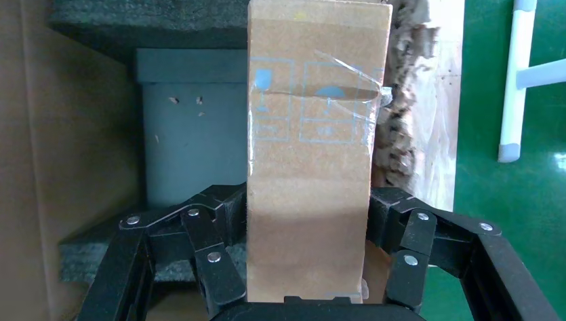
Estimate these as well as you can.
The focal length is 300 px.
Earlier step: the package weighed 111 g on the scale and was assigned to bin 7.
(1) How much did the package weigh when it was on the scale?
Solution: The package weighed 111 g.
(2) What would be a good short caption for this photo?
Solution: Gripper holding a cardboard box
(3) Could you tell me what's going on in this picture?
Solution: A black gripper is holding a brown cardboard box with faint blue printing above a larger open carton with dark foam inside, next to a green surface.
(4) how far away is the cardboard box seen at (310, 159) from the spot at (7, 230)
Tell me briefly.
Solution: About 11.2 inches apart.
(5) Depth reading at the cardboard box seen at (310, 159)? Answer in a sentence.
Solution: The camera is 4.8 inches from the cardboard box seen at (310, 159).
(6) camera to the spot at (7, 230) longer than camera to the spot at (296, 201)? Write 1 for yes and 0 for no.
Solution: 1
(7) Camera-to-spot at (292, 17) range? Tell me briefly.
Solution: 4.4 inches.
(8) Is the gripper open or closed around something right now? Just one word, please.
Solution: Closed
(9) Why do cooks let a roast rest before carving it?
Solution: So it keeps more juice
